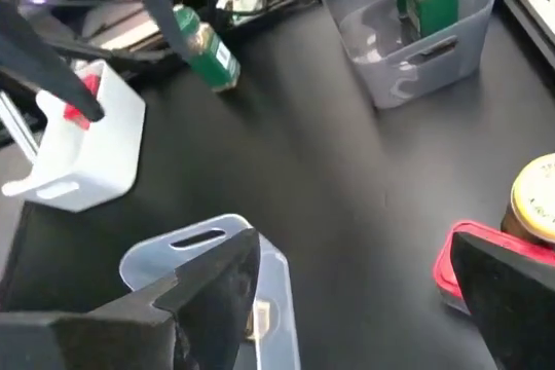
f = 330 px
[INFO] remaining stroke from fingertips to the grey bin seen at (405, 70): 25.2 centimeters
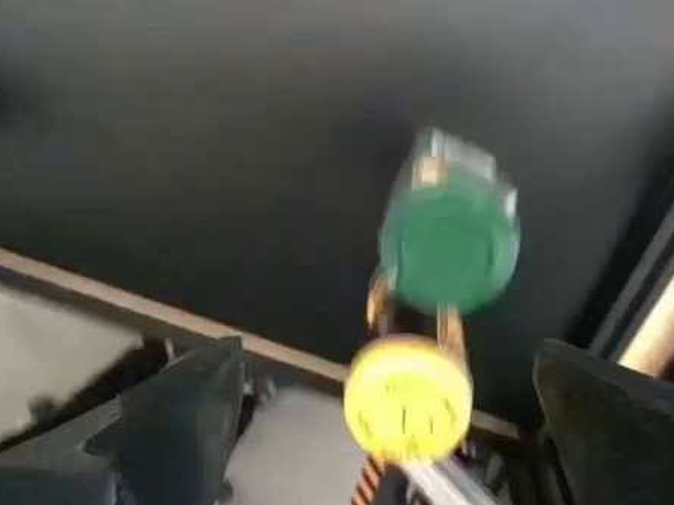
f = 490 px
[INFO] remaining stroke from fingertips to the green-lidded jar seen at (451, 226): 6.4 centimeters
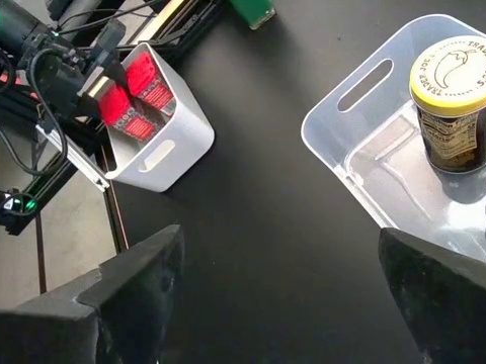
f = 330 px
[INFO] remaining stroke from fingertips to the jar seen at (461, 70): 10.2 centimeters
